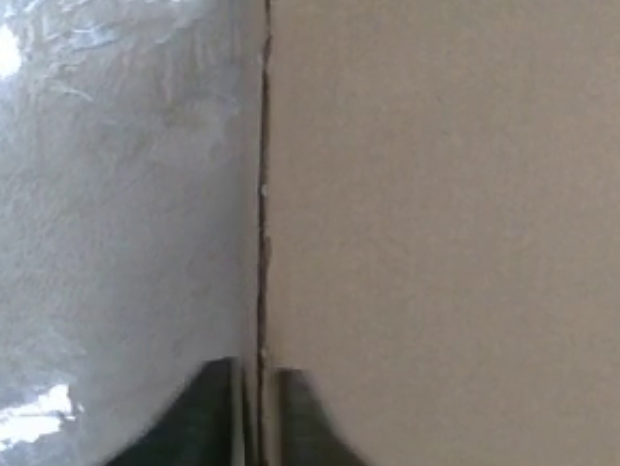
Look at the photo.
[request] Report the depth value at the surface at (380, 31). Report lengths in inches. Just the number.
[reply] 6
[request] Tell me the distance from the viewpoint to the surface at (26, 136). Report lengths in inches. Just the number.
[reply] 6
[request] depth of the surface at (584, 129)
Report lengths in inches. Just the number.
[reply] 7
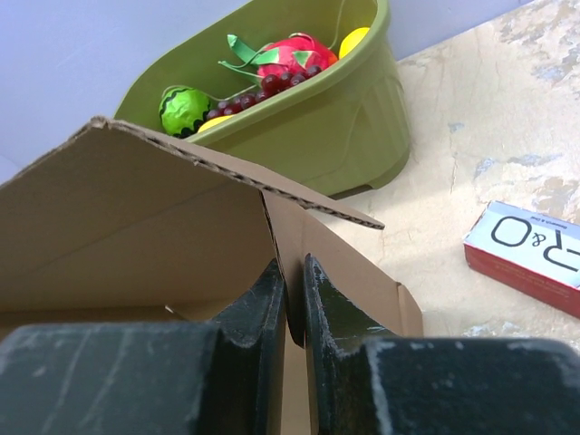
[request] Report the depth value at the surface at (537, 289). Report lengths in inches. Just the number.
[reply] 10
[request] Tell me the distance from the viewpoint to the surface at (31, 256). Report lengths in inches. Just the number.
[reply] 7
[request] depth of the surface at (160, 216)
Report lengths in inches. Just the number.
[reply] 6
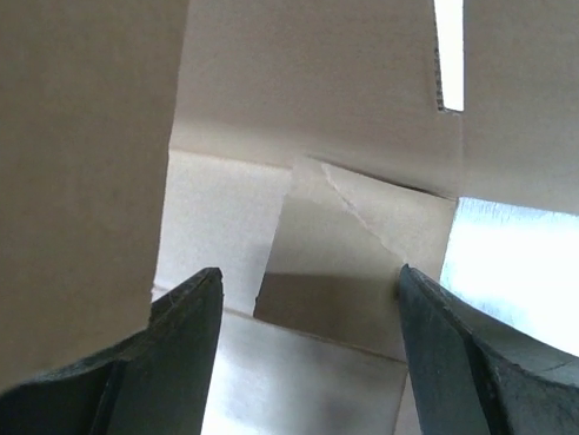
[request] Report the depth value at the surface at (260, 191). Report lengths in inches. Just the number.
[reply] 7
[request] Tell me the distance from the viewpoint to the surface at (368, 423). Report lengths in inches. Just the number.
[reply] 6
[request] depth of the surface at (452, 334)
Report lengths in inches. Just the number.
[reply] 4
